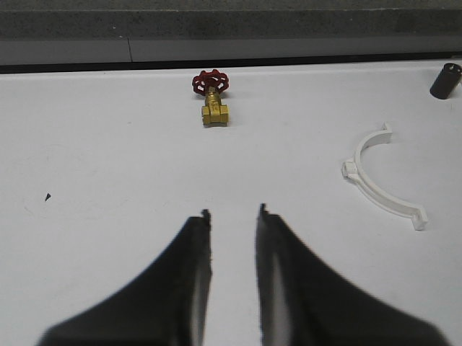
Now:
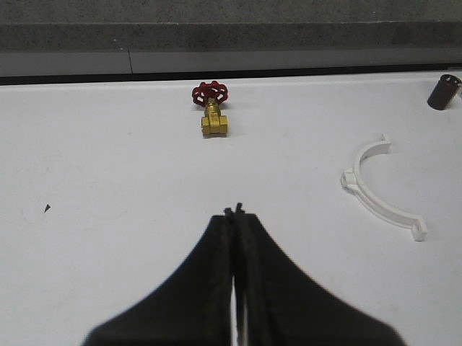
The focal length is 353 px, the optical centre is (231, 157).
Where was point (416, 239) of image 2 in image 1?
[416, 228]
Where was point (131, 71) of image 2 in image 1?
[131, 59]
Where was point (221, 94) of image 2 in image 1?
[221, 82]
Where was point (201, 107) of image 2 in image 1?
[201, 96]
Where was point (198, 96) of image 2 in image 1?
[199, 85]
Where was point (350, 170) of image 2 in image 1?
[351, 160]
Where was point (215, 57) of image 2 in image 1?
[215, 45]
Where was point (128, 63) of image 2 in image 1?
[128, 51]
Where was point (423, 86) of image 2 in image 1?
[426, 74]
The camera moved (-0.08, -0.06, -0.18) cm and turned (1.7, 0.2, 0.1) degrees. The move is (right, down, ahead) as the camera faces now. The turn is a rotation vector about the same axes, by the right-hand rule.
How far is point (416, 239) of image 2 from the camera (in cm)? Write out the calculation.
Match in image 1: (416, 228)
Lens distortion: small
Corrected for the turn = (416, 228) rotated by (-1.7, -0.2, -0.1) degrees = (416, 239)
Disparity in x = 416 − 416 = 0 px, too small to triangulate
Depth ≈ 38.8 cm
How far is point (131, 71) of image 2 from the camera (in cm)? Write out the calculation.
Match in image 1: (131, 59)
Lens distortion: small
Corrected for the turn = (131, 59) rotated by (-1.7, -0.2, -0.1) degrees = (130, 70)
Disparity in x = 130 − 131 = -1 px, too small to triangulate
Depth ≈ 55.1 cm
